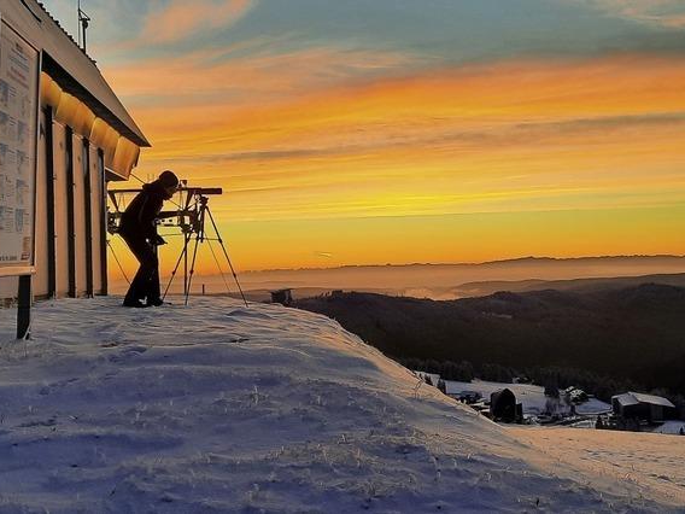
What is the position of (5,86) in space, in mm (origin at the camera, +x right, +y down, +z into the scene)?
(-3454, -1748, 7267)

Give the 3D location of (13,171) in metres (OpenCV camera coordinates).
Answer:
(-3.47, -0.90, 7.49)

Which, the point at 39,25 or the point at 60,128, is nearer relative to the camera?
the point at 39,25

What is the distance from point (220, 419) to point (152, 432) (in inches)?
18.5

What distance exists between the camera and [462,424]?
212 inches

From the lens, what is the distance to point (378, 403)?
17.0ft

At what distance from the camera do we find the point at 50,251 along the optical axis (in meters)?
14.5

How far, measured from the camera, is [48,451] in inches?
164

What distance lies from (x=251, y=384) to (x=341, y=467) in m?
1.67

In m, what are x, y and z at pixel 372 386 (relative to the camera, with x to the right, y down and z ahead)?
(0.24, 1.04, 5.74)

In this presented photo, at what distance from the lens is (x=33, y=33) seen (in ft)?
28.2

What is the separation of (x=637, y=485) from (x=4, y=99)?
670 centimetres

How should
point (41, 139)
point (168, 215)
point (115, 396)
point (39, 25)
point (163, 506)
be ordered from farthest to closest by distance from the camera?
point (168, 215), point (41, 139), point (39, 25), point (115, 396), point (163, 506)

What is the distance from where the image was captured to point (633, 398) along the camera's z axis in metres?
70.6

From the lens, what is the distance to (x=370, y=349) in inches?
397

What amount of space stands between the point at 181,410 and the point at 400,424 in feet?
4.89

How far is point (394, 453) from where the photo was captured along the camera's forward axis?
428 cm

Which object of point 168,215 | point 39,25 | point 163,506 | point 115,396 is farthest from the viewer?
point 168,215

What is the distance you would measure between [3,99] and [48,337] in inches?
99.5

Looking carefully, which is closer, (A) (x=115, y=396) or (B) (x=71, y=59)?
(A) (x=115, y=396)

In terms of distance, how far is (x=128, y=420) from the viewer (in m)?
4.66

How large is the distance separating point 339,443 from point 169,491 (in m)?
1.13

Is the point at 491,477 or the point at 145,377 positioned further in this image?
the point at 145,377
